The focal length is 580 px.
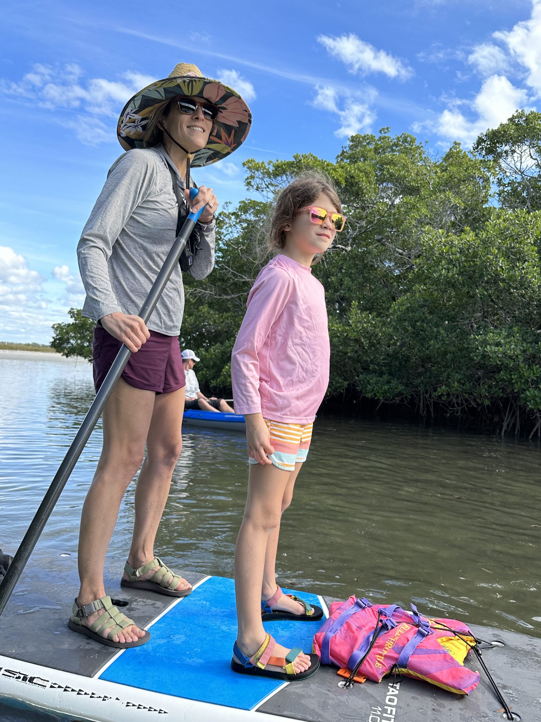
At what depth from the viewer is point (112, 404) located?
229 cm

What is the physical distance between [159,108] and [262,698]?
231cm

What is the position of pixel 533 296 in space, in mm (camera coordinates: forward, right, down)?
(13484, 6099, -1498)

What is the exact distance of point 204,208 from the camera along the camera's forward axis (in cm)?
251

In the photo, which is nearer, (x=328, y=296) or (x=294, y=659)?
(x=294, y=659)

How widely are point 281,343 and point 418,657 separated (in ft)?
4.02

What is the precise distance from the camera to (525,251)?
1337cm

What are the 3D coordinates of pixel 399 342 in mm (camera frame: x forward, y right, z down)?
(17578, 3901, -566)

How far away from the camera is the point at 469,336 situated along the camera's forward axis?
49.3 feet

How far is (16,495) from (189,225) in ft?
14.8

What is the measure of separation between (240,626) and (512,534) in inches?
166

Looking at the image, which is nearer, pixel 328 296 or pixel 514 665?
pixel 514 665

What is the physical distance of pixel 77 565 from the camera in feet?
9.37

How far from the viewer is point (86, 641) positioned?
221 cm

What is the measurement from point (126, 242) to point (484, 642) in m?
2.21

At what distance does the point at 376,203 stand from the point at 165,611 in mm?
17932

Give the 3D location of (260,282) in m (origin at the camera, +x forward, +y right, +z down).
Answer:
(2.21, -0.04, -0.30)

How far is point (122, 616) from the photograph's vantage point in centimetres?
228

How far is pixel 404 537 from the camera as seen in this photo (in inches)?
202

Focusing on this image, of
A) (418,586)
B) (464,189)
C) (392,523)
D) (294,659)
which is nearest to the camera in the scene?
(294,659)

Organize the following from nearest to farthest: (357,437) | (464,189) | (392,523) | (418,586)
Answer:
(418,586), (392,523), (357,437), (464,189)

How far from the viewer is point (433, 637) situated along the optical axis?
222 cm

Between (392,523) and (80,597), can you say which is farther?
(392,523)
